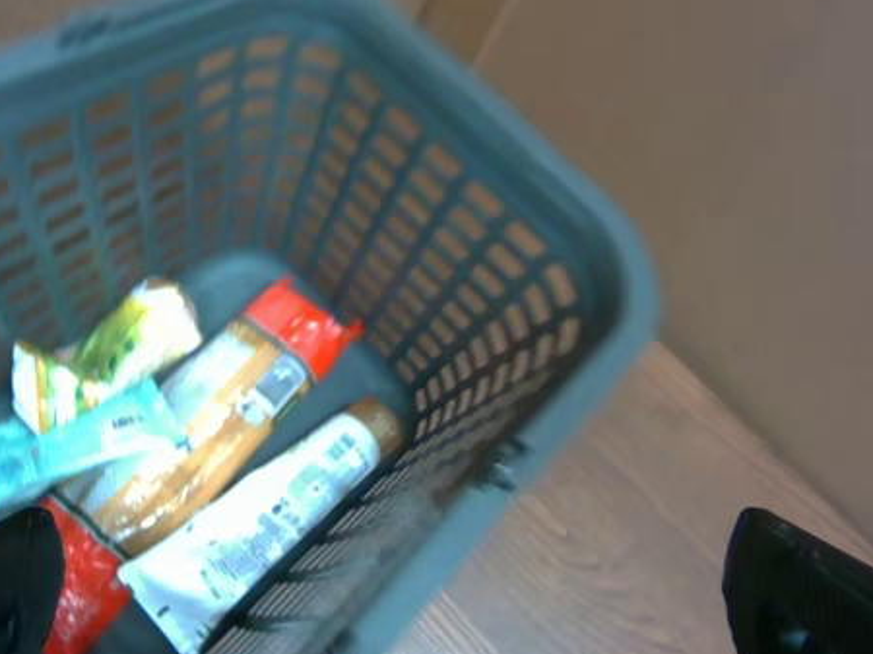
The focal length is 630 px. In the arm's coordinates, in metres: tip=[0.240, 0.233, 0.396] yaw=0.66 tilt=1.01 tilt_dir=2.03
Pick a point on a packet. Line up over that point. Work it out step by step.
Packet: at (200, 569)
Spot straight below the gripper: (202, 643)
Error right in the picture: about -0.008 m
Error up in the picture: about 0.040 m
Picture right, in the arm's axes = (cos(yaw), sin(yaw)) = (cos(0.66), sin(0.66)) = (0.790, 0.613)
Picture up, in the arm's axes = (-sin(yaw), cos(yaw)) = (-0.613, 0.790)
Move = error right * picture right + error up * picture up = -0.008 * (0.790, 0.613) + 0.040 * (-0.613, 0.790) = (-0.031, 0.027) m
Goal = tip + move = (0.240, 0.233) + (-0.031, 0.027) = (0.209, 0.260) m
Distance to move = sqrt((-0.031)^2 + 0.027^2) = 0.041 m
Lined up already (within 0.02 m)? 0.041 >= 0.02, so no
